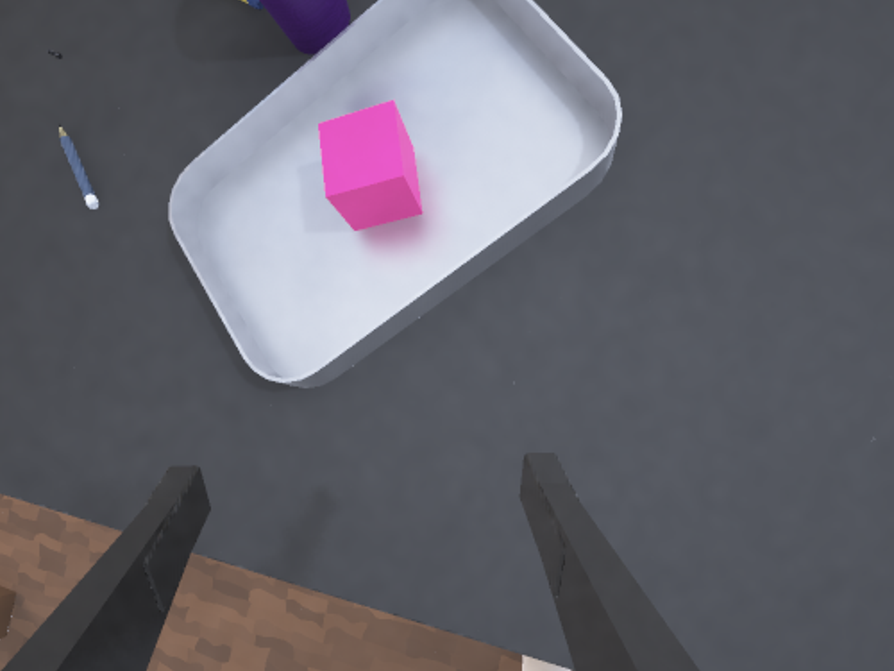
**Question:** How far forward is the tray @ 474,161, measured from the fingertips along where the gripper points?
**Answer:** Approximately 27.2 cm.

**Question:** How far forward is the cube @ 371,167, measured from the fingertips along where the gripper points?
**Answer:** Approximately 23.1 cm.

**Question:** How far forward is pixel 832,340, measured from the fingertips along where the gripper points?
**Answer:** Approximately 14.8 cm.

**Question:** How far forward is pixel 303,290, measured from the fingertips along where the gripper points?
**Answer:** Approximately 25.7 cm.

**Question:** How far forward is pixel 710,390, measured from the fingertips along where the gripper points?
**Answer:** Approximately 14.8 cm.

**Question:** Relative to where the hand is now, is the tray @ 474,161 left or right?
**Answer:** Right.

